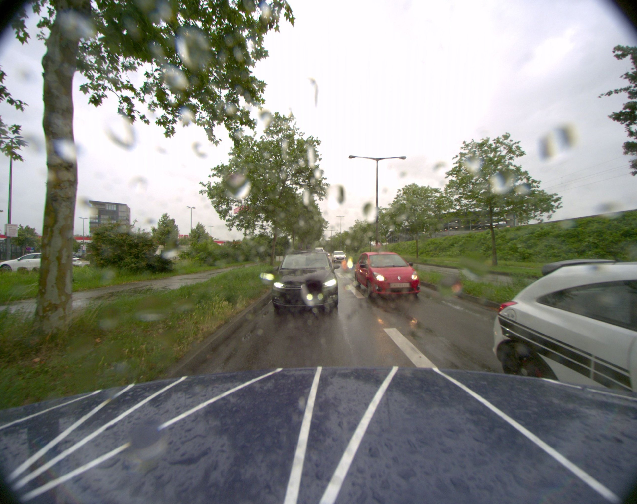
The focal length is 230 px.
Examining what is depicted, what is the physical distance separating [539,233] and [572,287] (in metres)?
39.2

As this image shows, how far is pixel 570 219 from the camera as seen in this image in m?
31.6

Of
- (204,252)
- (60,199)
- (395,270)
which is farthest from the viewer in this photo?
(204,252)

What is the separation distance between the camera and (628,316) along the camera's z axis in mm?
1525

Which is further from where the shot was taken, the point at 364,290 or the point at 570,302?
the point at 364,290

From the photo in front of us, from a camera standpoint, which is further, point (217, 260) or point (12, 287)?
point (217, 260)

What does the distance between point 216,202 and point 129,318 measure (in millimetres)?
10084

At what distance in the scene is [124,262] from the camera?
519 inches

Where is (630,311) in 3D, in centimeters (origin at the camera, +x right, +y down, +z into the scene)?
(210, 40, 150)

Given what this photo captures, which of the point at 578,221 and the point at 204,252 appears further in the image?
the point at 578,221

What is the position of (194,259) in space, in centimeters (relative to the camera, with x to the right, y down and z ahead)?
(-1120, 73, 2052)

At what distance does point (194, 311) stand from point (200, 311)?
0.83m

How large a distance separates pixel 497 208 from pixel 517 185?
7.95 feet

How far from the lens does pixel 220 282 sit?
1105cm

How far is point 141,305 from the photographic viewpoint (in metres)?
5.44

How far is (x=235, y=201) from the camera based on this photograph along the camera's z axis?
59.5 feet

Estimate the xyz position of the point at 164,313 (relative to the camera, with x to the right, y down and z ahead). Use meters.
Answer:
(-3.83, 1.52, 5.63)

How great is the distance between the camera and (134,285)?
11.7 meters

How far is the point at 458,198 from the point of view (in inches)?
833

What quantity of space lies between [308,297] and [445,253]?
48109 mm

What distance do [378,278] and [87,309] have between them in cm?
675

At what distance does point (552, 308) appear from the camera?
2039mm

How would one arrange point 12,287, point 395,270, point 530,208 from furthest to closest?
point 530,208 > point 12,287 > point 395,270
